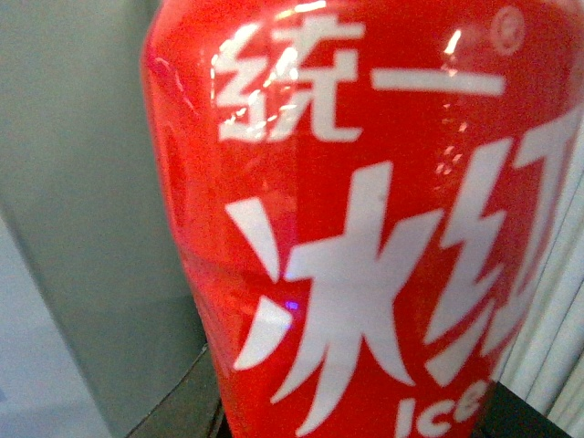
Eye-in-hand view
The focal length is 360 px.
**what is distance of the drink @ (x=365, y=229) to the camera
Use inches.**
2.6in.

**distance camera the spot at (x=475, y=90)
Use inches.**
2.7in.

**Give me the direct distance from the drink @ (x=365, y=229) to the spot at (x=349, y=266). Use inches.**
0.3in.

